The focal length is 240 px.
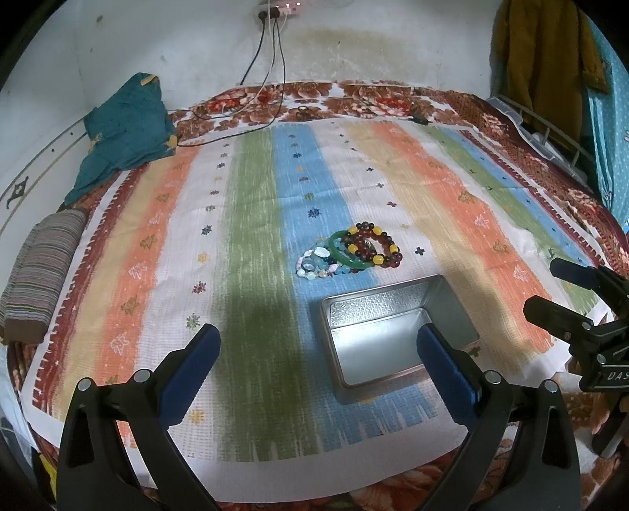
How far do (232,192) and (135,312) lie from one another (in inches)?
11.51

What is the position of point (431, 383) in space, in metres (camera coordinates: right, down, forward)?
(0.122, 0.134, 0.218)

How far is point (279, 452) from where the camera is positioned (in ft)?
0.570

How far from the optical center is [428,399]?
201mm

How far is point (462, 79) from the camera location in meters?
0.833

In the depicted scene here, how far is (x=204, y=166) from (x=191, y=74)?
0.621 metres

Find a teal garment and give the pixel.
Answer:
(125, 130)

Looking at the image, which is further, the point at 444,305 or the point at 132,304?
the point at 132,304

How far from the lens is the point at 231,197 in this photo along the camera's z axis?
0.438m

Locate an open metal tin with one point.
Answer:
(393, 337)

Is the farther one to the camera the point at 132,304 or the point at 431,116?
the point at 431,116

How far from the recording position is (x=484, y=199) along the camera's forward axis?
44.9cm

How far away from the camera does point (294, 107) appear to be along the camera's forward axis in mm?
765

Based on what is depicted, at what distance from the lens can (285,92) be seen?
0.811m

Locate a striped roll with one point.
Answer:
(39, 271)

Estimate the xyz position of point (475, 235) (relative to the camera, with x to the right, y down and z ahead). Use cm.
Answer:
(28.8, -4.5, 37.7)

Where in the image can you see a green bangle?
[346, 256]

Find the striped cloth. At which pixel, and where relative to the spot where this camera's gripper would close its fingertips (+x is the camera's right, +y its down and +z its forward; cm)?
(256, 219), offset (-10.5, -10.2, 26.5)

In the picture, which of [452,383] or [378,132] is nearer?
[452,383]

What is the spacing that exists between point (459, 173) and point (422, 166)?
0.111 meters

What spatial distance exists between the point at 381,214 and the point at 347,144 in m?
0.288

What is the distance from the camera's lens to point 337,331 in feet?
0.885
